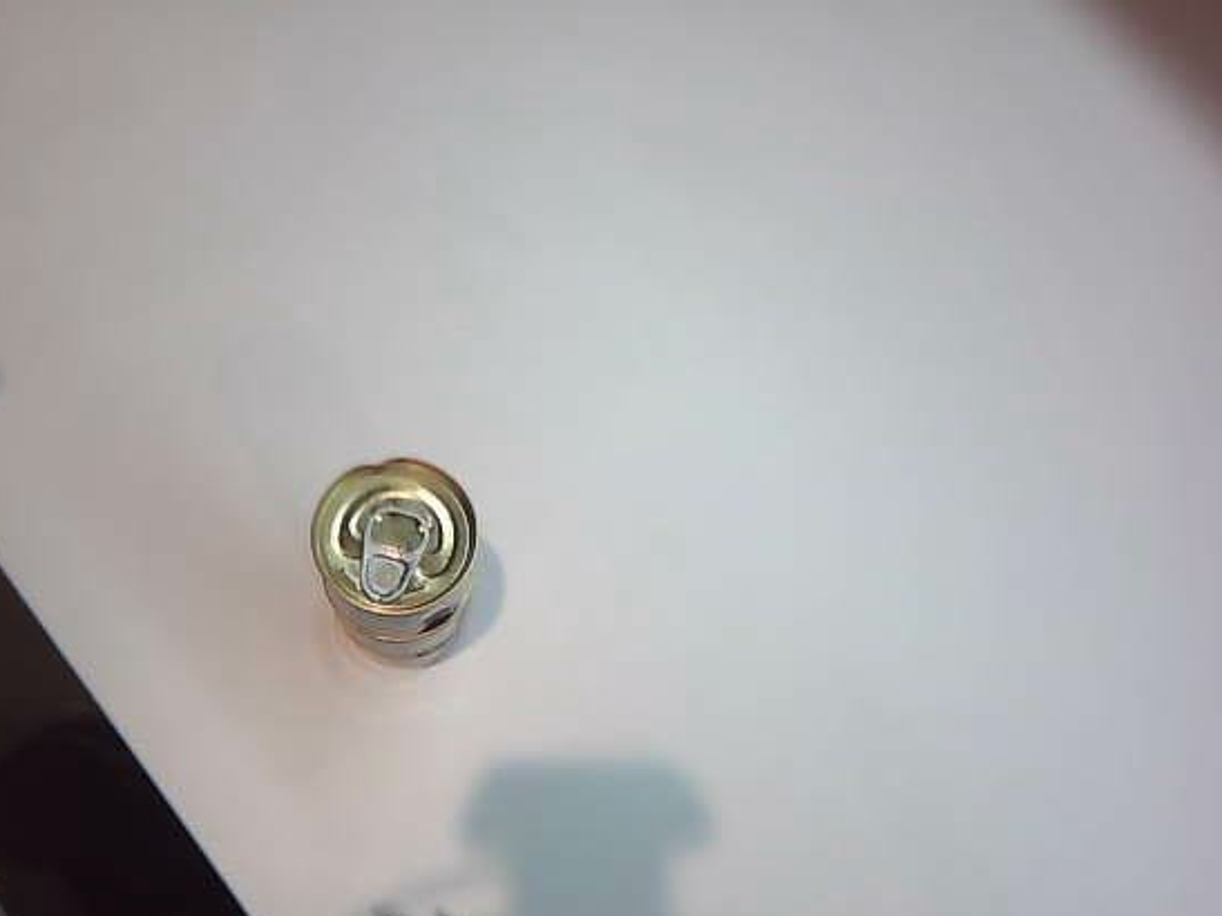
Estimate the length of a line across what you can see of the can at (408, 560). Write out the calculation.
Physical size ≈ 5.1 cm
Edge pixels: (316, 560), (472, 560)
Size in pixels = 472 - 316 = 156 px
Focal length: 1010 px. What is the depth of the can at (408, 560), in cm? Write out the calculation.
Distance = focal length * physical size / size in pixels = 1010 * 5.1 / 156 = 33.0 cm
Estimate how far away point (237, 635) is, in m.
0.428
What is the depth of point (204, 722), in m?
0.418
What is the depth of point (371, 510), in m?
0.336
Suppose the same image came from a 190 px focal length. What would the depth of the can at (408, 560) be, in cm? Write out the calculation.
Distance = focal length * physical size / size in pixels = 190 * 5.1 / 156 = 6.2 cm
